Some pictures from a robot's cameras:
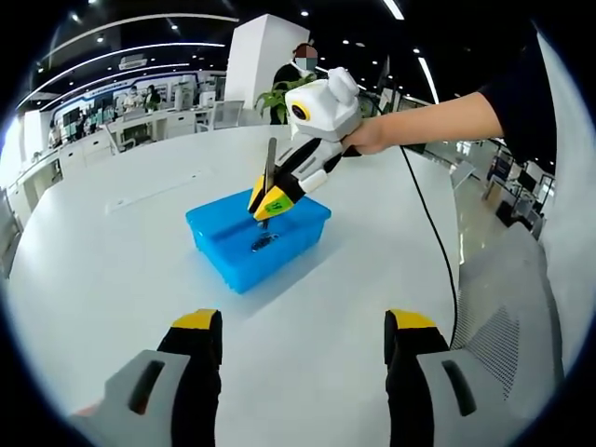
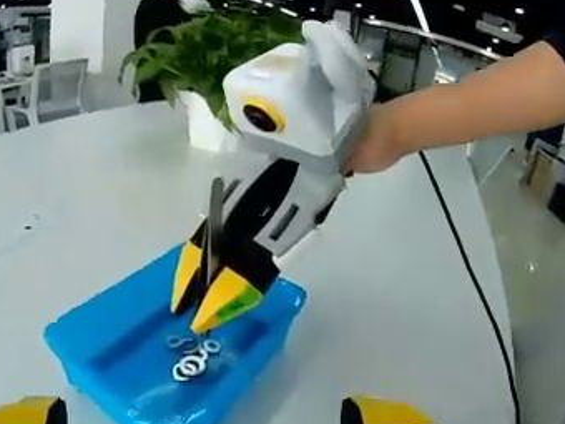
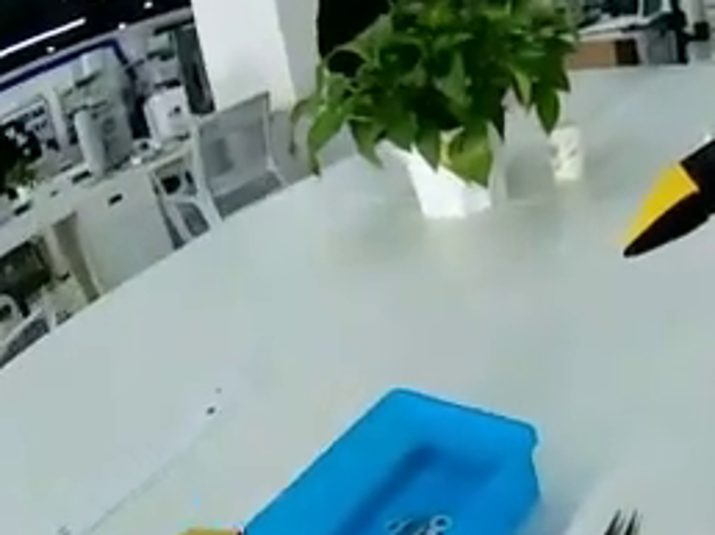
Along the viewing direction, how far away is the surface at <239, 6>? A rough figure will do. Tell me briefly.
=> Looks like 330 centimetres.
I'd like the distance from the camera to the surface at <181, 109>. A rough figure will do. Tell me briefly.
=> 358 centimetres or so.
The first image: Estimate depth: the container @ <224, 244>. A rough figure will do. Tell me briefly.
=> Depth: 26 centimetres.
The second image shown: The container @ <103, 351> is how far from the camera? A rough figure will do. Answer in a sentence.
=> The depth is 23 centimetres.
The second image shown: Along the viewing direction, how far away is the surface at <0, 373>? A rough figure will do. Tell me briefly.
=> 18 centimetres, roughly.
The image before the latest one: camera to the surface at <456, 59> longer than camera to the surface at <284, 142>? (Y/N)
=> Y
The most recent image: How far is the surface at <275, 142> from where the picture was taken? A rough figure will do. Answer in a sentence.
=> The depth is 296 centimetres.
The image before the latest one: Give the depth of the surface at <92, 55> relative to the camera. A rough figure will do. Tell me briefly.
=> Looks like 264 centimetres.
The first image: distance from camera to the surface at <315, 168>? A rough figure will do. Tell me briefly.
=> Approximately 21 centimetres.
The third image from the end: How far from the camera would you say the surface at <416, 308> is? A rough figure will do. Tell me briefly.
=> 21 centimetres.
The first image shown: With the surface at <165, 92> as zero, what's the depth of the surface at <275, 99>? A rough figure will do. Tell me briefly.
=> Something like -290 centimetres.
